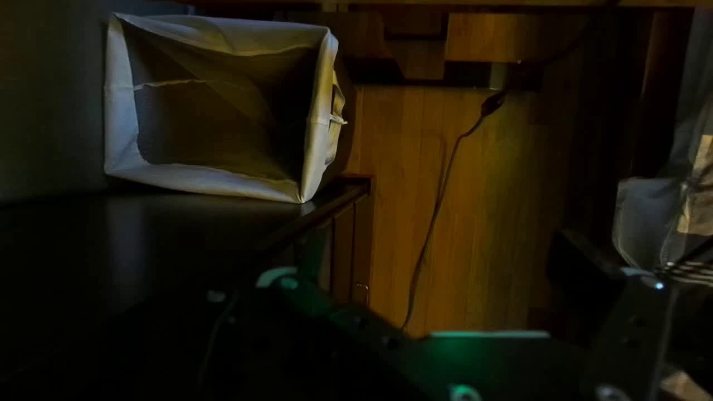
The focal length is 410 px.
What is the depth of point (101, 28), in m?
0.797
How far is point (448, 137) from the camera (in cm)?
126.5
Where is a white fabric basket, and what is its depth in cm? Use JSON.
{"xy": [315, 128], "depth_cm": 77.0}
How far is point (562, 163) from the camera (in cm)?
120.1
